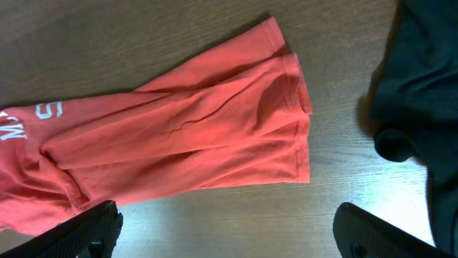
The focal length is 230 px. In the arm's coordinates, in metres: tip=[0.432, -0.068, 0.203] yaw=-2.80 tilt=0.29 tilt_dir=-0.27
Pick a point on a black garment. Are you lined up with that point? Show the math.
Black garment: at (416, 100)
Where the gripper would land: (264, 119)
Offset right in the image ~ 0.151 m
Offset up in the image ~ 0.026 m
Image right, in the arm's axes = (cos(yaw), sin(yaw)) = (cos(-2.80), sin(-2.80)) = (-0.942, -0.335)
Image up, in the arm's axes = (-sin(yaw), cos(yaw)) = (0.335, -0.942)
Move = offset right * image right + offset up * image up = 0.151 * (-0.942, -0.335) + 0.026 * (0.335, -0.942) = (-0.134, -0.075) m
Goal = tip + move = (0.432, -0.068) + (-0.134, -0.075) = (0.298, -0.143) m
Length of the move = sqrt((-0.134)**2 + (-0.075)**2) = 0.154 m
Lined up (within 0.02 m)? 0.154 >= 0.02, so no
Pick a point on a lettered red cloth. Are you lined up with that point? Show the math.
Lettered red cloth: at (205, 130)
Where the gripper would land: (264, 119)
Offset right in the image ~ -0.072 m
Offset up in the image ~ -0.019 m
Image right, in the arm's axes = (cos(yaw), sin(yaw)) = (cos(-2.80), sin(-2.80)) = (-0.942, -0.335)
Image up, in the arm's axes = (-sin(yaw), cos(yaw)) = (0.335, -0.942)
Move = offset right * image right + offset up * image up = -0.072 * (-0.942, -0.335) + (-0.019) * (0.335, -0.942) = (0.061, 0.042) m
Goal = tip + move = (0.432, -0.068) + (0.061, 0.042) = (0.493, -0.026) m
Length of the move = sqrt(0.061**2 + 0.042**2) = 0.074 m
Lined up (within 0.02 m)? 0.074 >= 0.02, so no
